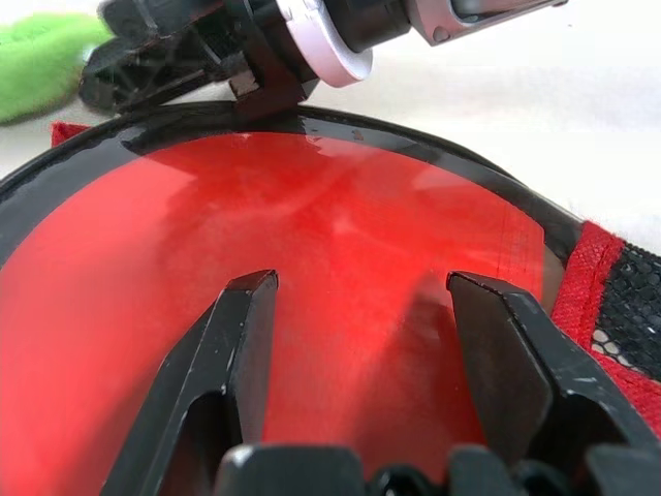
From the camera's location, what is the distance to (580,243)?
12.4cm

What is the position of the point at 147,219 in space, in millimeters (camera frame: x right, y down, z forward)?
(-56, -9, 124)

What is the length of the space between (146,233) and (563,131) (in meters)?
0.191

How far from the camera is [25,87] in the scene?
0.169m

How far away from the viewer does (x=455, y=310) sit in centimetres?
10.3

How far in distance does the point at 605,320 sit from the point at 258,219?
103 mm

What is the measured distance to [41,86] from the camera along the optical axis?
0.172 metres

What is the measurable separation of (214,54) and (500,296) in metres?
0.118

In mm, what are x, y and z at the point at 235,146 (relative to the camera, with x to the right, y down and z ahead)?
(-34, -38, 148)

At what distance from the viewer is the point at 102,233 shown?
4.67 inches

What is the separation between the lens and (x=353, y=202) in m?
0.135

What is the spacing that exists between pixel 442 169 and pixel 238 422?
0.380 ft

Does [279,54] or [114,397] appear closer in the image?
[114,397]

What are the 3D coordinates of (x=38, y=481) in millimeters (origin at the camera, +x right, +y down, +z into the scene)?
(-56, 45, 78)

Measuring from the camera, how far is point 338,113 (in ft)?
0.564

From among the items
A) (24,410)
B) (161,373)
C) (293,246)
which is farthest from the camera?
(293,246)

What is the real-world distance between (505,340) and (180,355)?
0.184 feet

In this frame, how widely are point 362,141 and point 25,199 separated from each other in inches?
4.49

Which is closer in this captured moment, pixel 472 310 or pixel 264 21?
pixel 472 310

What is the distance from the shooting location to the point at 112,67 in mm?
145

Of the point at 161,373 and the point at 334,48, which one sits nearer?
the point at 161,373

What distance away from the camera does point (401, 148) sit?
0.160 m

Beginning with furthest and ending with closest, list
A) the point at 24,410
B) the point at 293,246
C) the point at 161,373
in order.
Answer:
the point at 293,246, the point at 24,410, the point at 161,373
